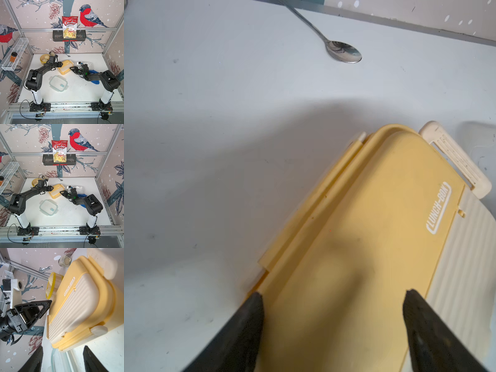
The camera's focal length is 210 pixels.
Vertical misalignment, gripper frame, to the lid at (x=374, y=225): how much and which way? Up 12 mm.
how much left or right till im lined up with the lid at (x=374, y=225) Right 25 mm.
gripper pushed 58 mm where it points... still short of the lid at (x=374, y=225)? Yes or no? No.
